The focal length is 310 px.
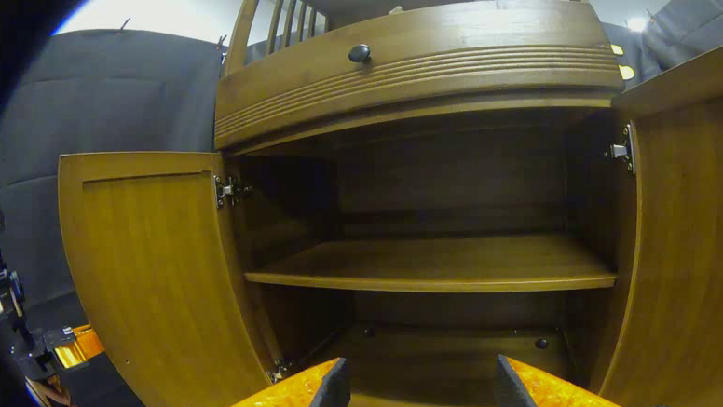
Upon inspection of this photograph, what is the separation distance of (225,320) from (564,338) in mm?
426

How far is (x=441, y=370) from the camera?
30.9cm

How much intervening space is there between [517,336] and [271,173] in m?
0.420

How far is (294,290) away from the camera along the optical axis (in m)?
0.361

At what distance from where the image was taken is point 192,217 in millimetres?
245

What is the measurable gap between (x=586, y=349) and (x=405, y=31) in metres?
0.355

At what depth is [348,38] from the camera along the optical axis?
0.207m

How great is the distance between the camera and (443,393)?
25.9 cm

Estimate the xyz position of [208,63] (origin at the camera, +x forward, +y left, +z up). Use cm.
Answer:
(63.2, 42.4, 42.4)

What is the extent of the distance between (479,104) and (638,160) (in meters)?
0.108

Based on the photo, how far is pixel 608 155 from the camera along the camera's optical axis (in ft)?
0.516

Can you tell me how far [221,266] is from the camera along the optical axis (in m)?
0.269

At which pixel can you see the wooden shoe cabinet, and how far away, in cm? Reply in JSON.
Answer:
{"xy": [419, 73], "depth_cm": 18.4}

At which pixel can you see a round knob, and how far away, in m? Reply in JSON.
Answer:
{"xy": [359, 53], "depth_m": 0.191}

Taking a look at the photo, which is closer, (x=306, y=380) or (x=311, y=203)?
(x=306, y=380)

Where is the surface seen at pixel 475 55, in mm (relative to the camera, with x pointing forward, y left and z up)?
(167, -69, 116)

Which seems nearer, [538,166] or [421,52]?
[421,52]

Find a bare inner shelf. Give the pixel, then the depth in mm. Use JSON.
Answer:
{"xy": [437, 264], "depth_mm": 260}

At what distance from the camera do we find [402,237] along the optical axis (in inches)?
16.56

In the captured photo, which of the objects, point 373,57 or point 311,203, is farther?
point 311,203
